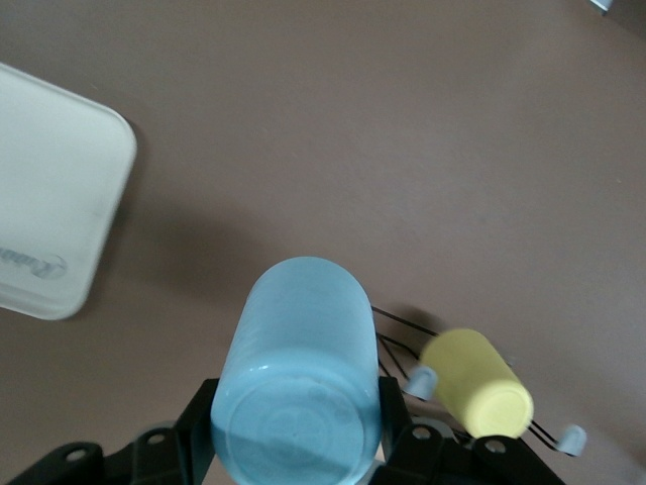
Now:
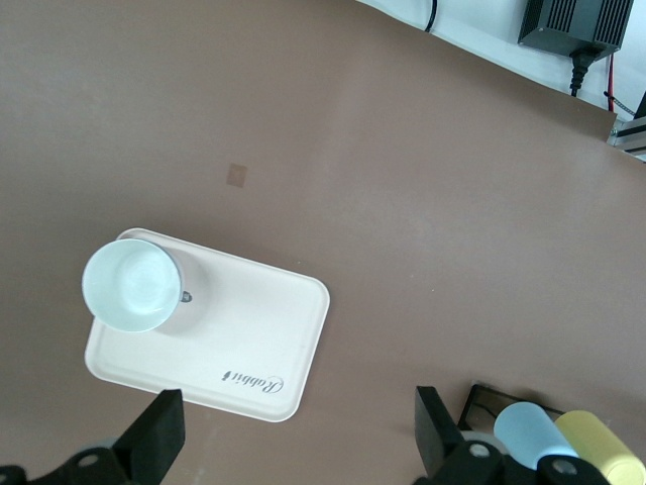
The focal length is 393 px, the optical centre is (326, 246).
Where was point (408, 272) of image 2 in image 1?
[259, 123]
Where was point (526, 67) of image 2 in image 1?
out of view
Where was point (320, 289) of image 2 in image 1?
[123, 129]
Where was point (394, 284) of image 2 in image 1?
[237, 138]
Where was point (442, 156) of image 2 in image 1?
out of view
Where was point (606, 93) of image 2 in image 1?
out of view
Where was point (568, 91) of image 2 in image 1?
out of view
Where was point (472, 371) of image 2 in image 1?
hidden
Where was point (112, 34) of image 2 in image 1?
out of view
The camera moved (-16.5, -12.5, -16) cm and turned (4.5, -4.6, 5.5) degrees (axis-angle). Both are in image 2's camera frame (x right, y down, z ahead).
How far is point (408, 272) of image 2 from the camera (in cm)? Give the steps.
Match in image 1: (259, 123)
Lens distortion: small
Corrected for the turn = (259, 123) rotated by (-4.5, 4.6, -5.5) degrees = (282, 163)
Parallax in x = 282 − 408 = -126 px
Pixels from centre = 282 − 326 = -44 px
Depth = (focal length × move right − pixels from centre × move ahead) ÷ parallax = (393 × (-16.5) − (-44) × (-16)) ÷ (-126) = (-6484.5 − 704) ÷ (-126) = -7188.5 ÷ (-126) = 57.1 cm
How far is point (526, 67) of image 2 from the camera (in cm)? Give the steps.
Match in image 1: out of view, so can't triangulate
Depth by eye ≈ 56.6 cm
